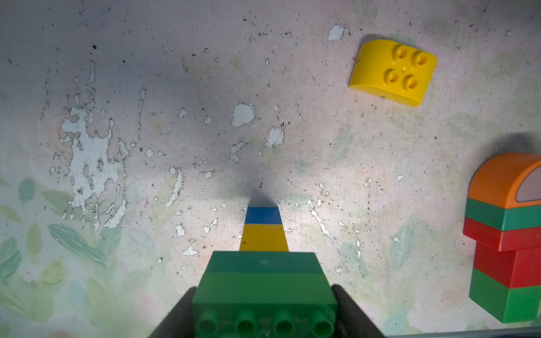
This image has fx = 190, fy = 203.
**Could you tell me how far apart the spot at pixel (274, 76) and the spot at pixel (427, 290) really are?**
~27.1 centimeters

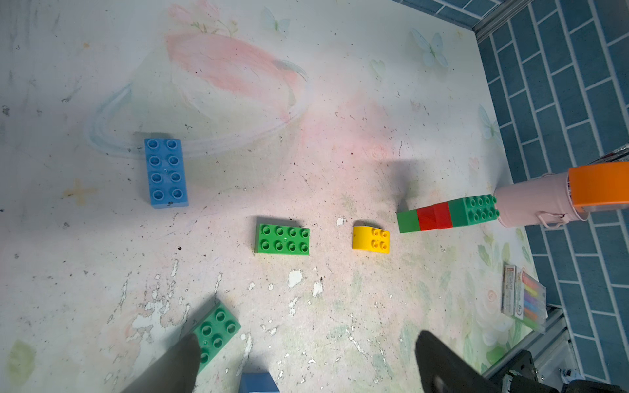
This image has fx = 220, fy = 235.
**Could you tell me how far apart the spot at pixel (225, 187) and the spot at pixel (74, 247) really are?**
~14.0 centimeters

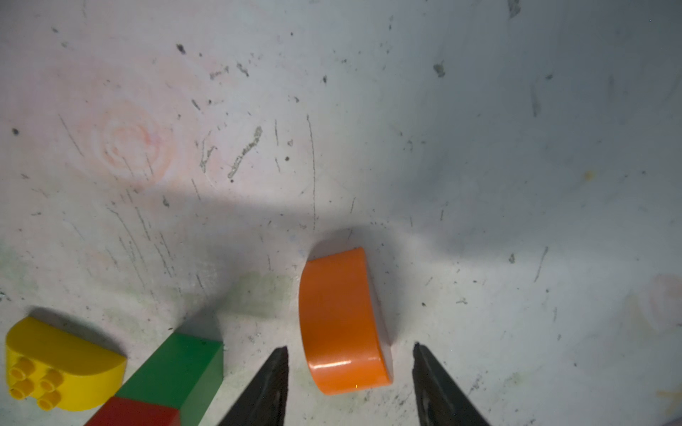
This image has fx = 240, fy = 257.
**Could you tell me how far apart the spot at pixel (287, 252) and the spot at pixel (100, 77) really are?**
~11.3 centimeters

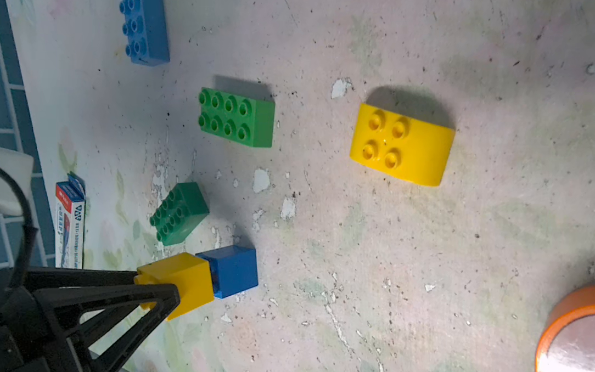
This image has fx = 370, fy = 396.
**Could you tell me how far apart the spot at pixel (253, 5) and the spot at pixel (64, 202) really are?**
~41.8 centimeters

